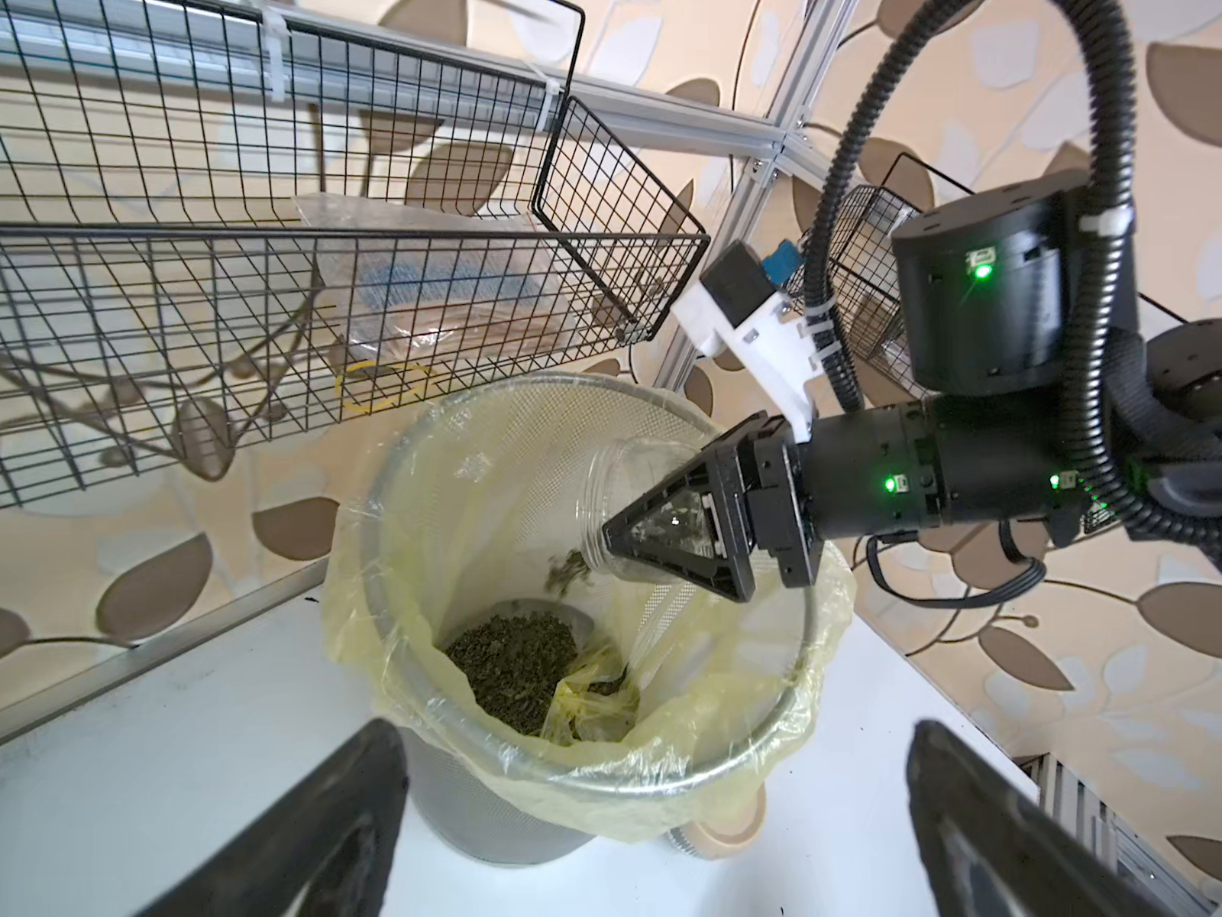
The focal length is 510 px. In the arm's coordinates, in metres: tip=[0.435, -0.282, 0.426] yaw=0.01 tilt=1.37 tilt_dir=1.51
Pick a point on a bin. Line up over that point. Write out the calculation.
Bin: at (521, 658)
Where the gripper would land: below the image
Gap right in the image ~ -0.003 m
Gap up in the image ~ 0.224 m
Image right, in the arm's axes = (cos(yaw), sin(yaw)) = (cos(0.01), sin(0.01)) = (1.000, 0.010)
Image up, in the arm's axes = (-sin(yaw), cos(yaw)) = (-0.010, 1.000)
Move = gap right * image right + gap up * image up = -0.003 * (1.000, 0.010) + 0.224 * (-0.010, 1.000) = (-0.005, 0.224) m
Goal = tip + move = (0.435, -0.282) + (-0.005, 0.224) = (0.430, -0.058) m
Length of the move = sqrt((-0.005)**2 + 0.224**2) = 0.224 m
Already lined up (within 0.02 m)? 0.224 >= 0.02, so no
